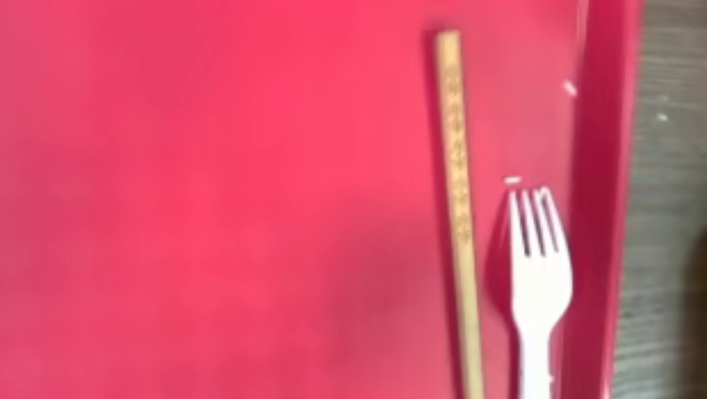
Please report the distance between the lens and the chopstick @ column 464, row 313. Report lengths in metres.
Approx. 0.261 m
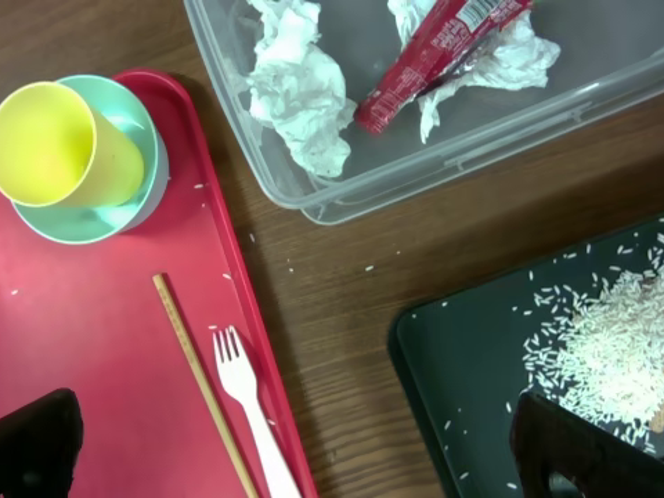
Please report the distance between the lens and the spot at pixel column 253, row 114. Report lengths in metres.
Approx. 0.275 m
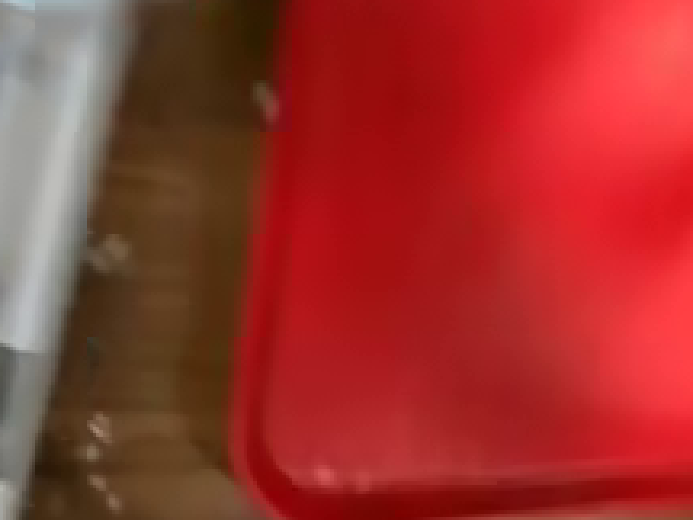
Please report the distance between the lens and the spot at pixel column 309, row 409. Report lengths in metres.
Approx. 0.367 m
